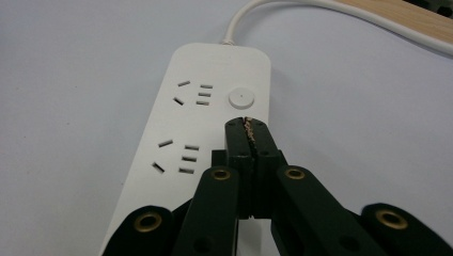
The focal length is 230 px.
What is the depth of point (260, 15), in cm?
23.6
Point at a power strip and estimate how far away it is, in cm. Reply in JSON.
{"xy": [216, 85], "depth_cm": 14.2}
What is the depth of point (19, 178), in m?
0.143
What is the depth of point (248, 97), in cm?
13.5
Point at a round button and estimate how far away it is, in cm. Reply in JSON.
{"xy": [240, 95], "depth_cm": 13.6}
